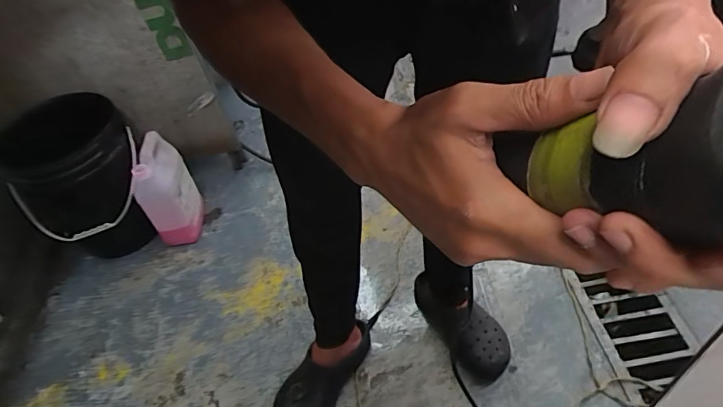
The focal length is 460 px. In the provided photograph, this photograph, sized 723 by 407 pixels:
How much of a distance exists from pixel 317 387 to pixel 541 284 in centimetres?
58.8

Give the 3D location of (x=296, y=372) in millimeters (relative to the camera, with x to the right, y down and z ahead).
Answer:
(-138, 357, 972)

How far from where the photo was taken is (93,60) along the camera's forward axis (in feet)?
3.62

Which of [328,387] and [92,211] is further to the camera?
[92,211]

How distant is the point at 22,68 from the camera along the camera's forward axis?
105.2cm

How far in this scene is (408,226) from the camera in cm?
129.2

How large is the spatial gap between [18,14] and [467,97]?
118.6cm

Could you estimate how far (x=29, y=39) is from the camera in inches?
40.85

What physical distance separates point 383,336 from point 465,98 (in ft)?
2.99

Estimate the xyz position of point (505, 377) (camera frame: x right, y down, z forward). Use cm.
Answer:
(30.7, 36.9, 97.6)

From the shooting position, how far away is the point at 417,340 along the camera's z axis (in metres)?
1.06

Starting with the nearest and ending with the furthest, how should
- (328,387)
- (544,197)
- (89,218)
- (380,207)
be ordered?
(544,197), (328,387), (89,218), (380,207)

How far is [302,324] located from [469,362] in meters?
0.39

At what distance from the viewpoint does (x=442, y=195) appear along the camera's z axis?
23.2 cm

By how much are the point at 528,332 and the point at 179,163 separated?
96.7 centimetres

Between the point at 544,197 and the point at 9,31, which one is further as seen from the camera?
the point at 9,31

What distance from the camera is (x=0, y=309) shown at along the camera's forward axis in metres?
1.06

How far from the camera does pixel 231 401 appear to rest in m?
0.98

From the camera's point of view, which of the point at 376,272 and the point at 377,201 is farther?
the point at 377,201

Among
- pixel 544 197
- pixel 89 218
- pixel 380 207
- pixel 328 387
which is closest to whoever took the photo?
pixel 544 197

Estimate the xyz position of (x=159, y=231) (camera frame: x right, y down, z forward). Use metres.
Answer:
(-0.521, 0.072, 1.183)

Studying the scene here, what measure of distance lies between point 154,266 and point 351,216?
0.73 m

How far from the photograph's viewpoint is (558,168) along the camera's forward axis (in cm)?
19.6
